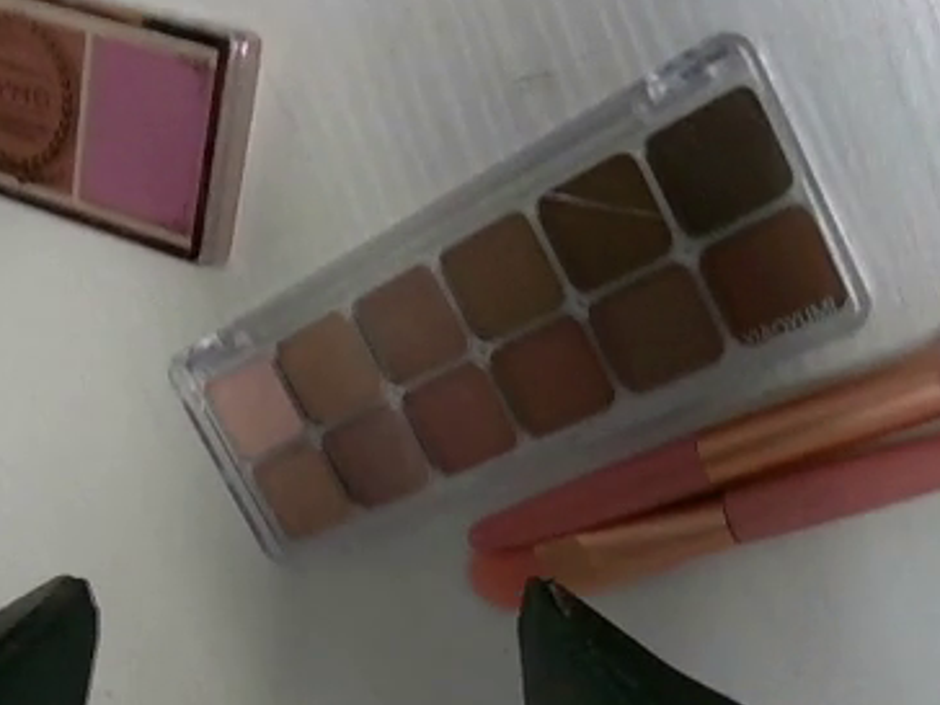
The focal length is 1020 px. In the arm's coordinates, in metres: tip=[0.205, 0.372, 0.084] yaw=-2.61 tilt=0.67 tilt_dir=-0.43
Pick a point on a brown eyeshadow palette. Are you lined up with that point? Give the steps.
Brown eyeshadow palette: at (615, 280)
Spot straight below the gripper: (455, 468)
Error right in the image ≈ 0.028 m
Error up in the image ≈ 0.040 m
Image right, in the arm's axes = (cos(yaw), sin(yaw)) = (cos(-2.61), sin(-2.61)) = (-0.862, -0.507)
Image up, in the arm's axes = (-sin(yaw), cos(yaw)) = (0.507, -0.862)
Move = error right × image right + error up × image up = 0.028 × (-0.862, -0.507) + 0.040 × (0.507, -0.862) = (-0.004, -0.049) m
Target = tip + move = (0.205, 0.372) + (-0.004, -0.049) = (0.201, 0.323) m
Distance to move = √((-0.004)² + (-0.049)²) = 0.049 m
Lined up (within 0.02 m)? 0.049 ≥ 0.02, so no
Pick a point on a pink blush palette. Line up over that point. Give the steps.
Pink blush palette: at (99, 112)
Spot straight below the gripper: (455, 468)
Error right in the image ≈ -0.079 m
Error up in the image ≈ 0.067 m
Image right, in the arm's axes = (cos(yaw), sin(yaw)) = (cos(-2.61), sin(-2.61)) = (-0.862, -0.507)
Image up, in the arm's axes = (-sin(yaw), cos(yaw)) = (0.507, -0.862)
Move = error right × image right + error up × image up = -0.079 × (-0.862, -0.507) + 0.067 × (0.507, -0.862) = (0.102, -0.018) m
Target = tip + move = (0.205, 0.372) + (0.102, -0.018) = (0.307, 0.354) m
Distance to move = √(0.102² + (-0.018)²) = 0.104 m
Lined up to begin with (within 0.02 m)? 0.104 ≥ 0.02, so no
